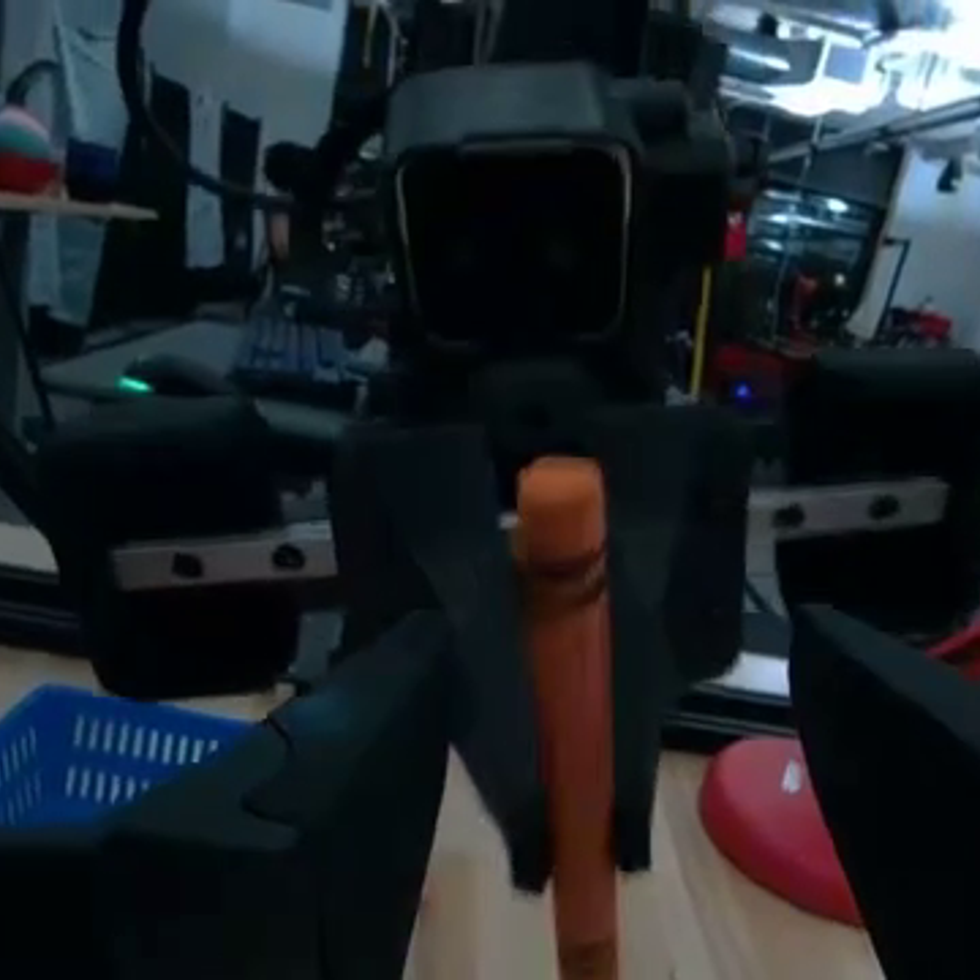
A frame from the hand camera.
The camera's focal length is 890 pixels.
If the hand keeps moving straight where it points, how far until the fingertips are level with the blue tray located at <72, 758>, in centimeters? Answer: The blue tray located at <72, 758>: 24.7 cm.
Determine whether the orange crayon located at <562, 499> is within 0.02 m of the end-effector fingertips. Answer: No
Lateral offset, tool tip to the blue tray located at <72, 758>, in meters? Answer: 0.231 m left.
